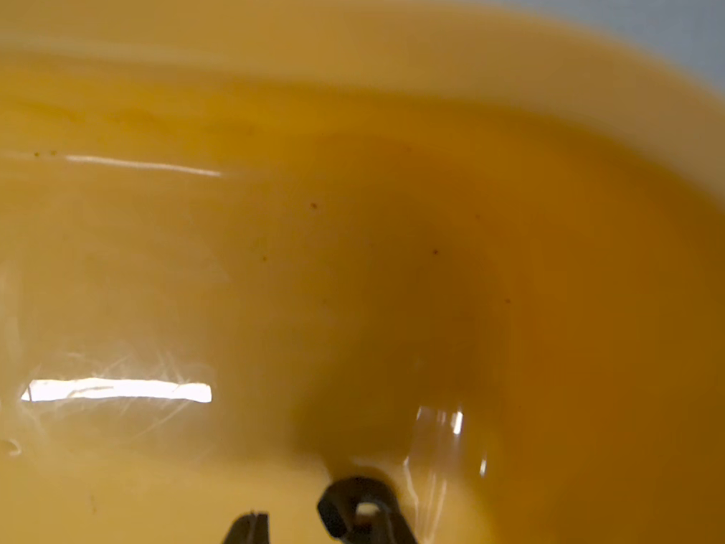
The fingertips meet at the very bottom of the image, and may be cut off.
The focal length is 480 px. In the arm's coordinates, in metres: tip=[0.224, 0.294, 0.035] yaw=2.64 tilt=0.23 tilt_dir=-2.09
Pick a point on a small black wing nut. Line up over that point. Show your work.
Small black wing nut: pixel (330, 509)
Spot straight below the gripper: (328, 483)
Offset right in the image ≈ 0.001 m
Offset up in the image ≈ -0.005 m
Image right, in the arm's axes = (cos(yaw), sin(yaw)) = (cos(2.64), sin(2.64)) = (-0.877, 0.481)
Image up, in the arm's axes = (-sin(yaw), cos(yaw)) = (-0.481, -0.877)
Move = offset right × image right + offset up × image up = 0.001 × (-0.877, 0.481) + (-0.005) × (-0.481, -0.877) = (0.002, 0.005) m
Target = tip + move = (0.224, 0.294) + (0.002, 0.005) = (0.226, 0.299) m
Length of the move = √(0.002² + 0.005²) = 0.005 m
Lined up already (within 0.02 m)? 0.005 < 0.02, so yes
